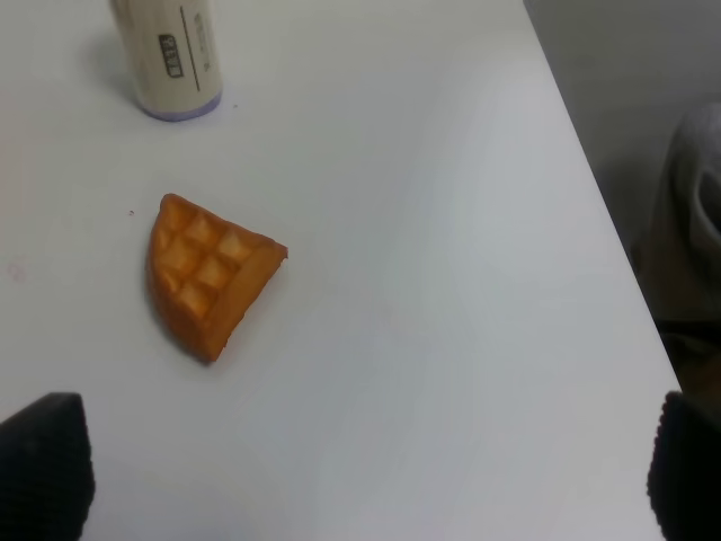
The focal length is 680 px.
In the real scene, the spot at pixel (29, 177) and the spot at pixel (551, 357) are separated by 36 centimeters, point to point.
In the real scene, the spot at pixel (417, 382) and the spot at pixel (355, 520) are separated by 8 centimeters, point to point.
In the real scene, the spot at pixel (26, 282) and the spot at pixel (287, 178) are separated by 18 centimeters, point to point.
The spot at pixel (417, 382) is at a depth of 38 centimeters.
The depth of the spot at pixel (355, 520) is 33 centimeters.
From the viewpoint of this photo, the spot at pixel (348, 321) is 41 centimeters away.
